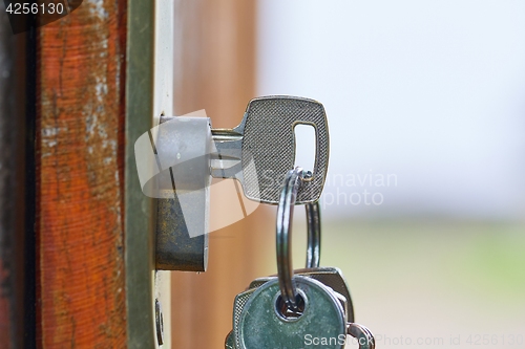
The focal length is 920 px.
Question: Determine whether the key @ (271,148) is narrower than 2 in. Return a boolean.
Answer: True

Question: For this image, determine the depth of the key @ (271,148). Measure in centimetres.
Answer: It's about 21.1 cm away.

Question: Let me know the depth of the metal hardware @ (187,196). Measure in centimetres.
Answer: The depth is 20.0 cm.

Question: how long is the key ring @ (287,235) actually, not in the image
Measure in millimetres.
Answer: Probably 30 mm.

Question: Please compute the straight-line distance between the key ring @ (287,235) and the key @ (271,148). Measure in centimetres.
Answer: They're about 2.7 cm apart.

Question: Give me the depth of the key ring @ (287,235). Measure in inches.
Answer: Estimated at 7.6 in.

